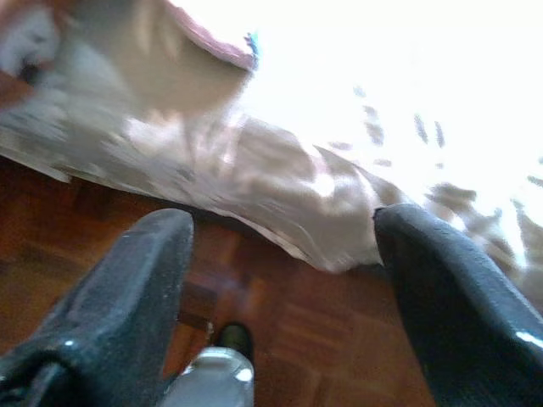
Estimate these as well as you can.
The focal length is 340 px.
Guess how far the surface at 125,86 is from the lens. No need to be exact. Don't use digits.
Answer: Twenty-seven centimetres
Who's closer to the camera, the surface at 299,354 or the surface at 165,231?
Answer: The surface at 165,231
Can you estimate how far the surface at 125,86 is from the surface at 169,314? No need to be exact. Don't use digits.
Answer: Twenty-four centimetres
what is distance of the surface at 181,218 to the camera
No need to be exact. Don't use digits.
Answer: Nine centimetres
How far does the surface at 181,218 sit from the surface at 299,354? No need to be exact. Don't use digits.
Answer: Sixty-six centimetres
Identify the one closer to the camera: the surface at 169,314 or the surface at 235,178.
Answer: The surface at 169,314
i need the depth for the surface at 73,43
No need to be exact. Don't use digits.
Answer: Twenty-six centimetres
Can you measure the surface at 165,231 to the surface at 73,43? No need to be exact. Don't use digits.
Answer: Twenty-five centimetres
